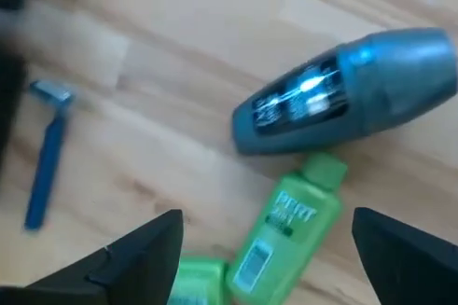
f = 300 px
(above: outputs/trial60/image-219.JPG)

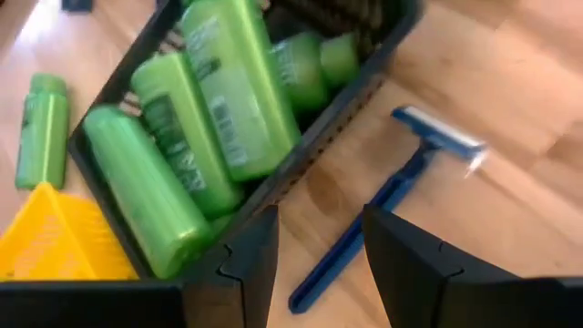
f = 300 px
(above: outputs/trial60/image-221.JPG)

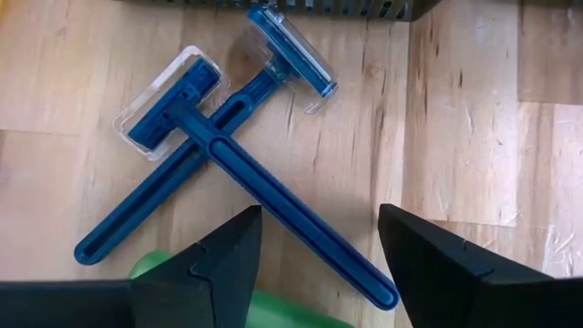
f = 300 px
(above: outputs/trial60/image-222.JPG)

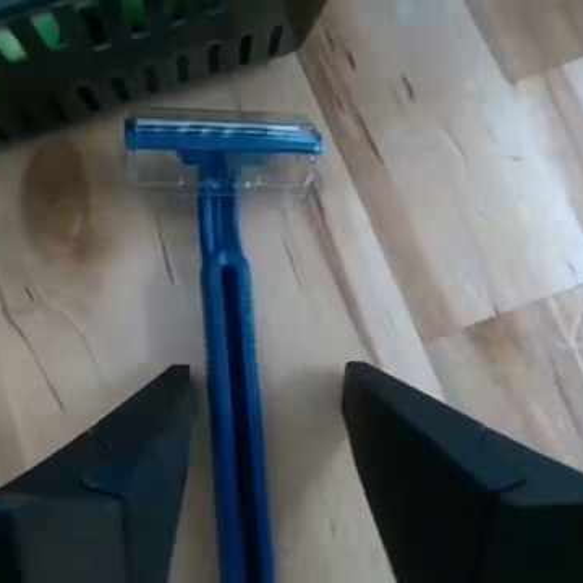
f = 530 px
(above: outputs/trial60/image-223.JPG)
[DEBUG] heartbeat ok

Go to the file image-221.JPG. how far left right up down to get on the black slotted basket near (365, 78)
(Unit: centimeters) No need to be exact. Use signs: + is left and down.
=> [-1, -5]
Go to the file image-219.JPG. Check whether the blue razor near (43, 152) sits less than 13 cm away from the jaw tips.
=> No
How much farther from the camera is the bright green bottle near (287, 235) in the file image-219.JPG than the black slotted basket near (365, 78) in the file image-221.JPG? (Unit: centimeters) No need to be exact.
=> 6
